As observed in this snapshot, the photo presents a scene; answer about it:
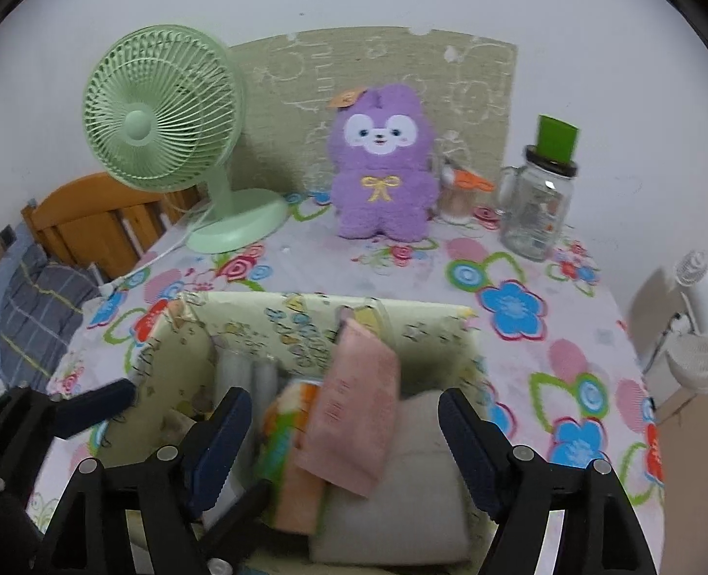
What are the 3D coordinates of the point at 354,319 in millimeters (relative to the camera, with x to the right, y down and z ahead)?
(0, 19, 176)

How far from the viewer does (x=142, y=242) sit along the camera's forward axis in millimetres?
618

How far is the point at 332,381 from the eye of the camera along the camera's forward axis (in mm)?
133

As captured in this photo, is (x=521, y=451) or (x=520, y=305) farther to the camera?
(x=520, y=305)

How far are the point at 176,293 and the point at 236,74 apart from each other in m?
0.268

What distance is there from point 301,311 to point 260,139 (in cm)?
40.6

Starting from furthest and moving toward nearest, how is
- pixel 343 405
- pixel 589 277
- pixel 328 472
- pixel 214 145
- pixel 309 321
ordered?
pixel 589 277 → pixel 214 145 → pixel 309 321 → pixel 343 405 → pixel 328 472

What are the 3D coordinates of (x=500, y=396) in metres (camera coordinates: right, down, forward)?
(0.125, 0.089, 0.219)

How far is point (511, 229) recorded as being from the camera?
35.3 centimetres

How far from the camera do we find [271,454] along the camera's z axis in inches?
4.55

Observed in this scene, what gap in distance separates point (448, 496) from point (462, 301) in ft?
0.756

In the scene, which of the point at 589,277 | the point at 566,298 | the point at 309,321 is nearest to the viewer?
the point at 309,321

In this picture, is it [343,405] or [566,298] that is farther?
[566,298]

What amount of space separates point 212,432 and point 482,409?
11.2 centimetres

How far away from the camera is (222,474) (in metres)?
0.074

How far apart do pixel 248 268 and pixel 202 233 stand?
110mm

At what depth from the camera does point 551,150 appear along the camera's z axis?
263 millimetres

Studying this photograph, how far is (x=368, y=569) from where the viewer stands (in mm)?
83

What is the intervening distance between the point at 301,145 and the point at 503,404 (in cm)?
46.0

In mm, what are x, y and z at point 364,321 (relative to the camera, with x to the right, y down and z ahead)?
(6, 20, 176)

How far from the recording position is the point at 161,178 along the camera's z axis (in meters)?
0.281

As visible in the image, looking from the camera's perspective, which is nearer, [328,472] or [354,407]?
[328,472]

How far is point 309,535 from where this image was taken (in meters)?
0.095
